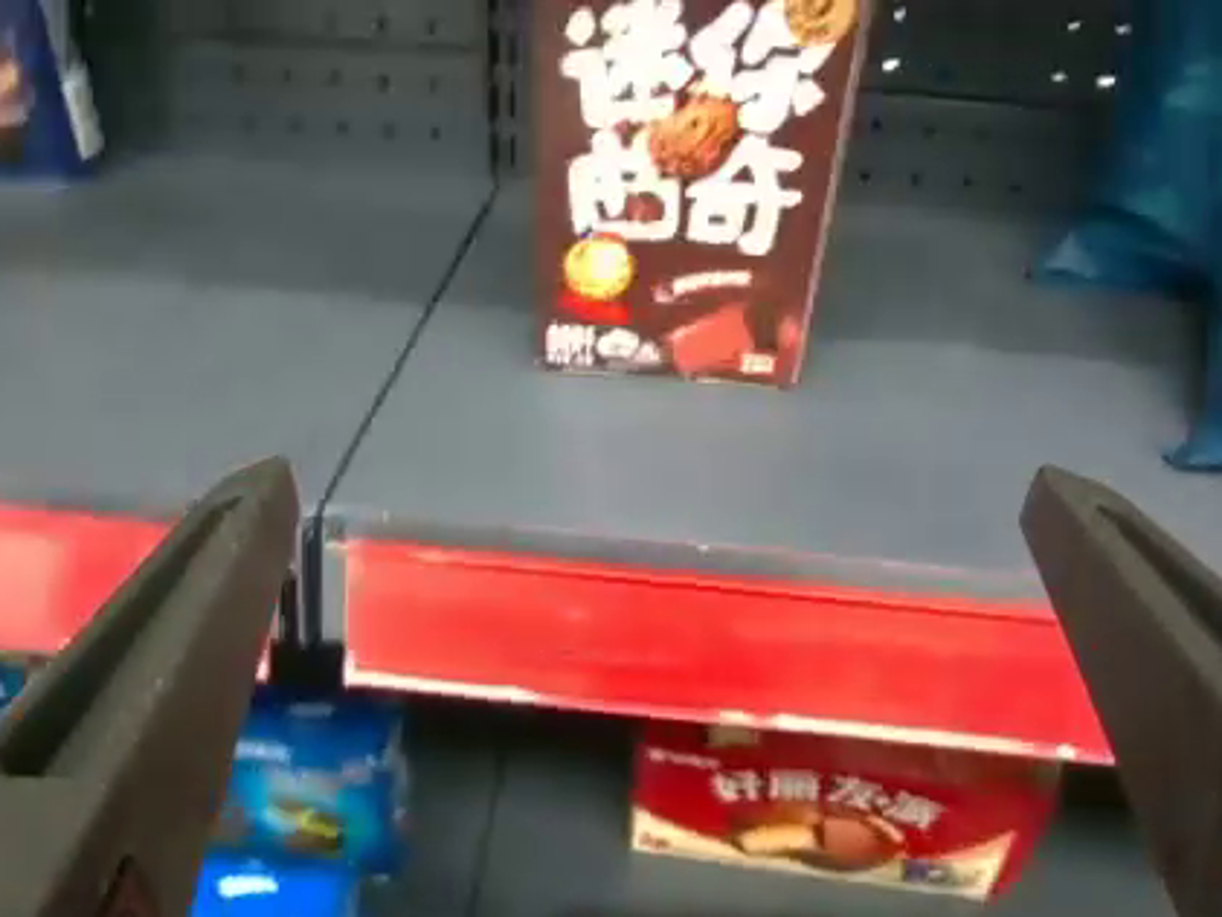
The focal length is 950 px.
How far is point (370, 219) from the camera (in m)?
0.442
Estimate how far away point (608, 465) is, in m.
0.286
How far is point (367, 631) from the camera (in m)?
0.261
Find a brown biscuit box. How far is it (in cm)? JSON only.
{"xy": [692, 88], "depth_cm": 26.8}
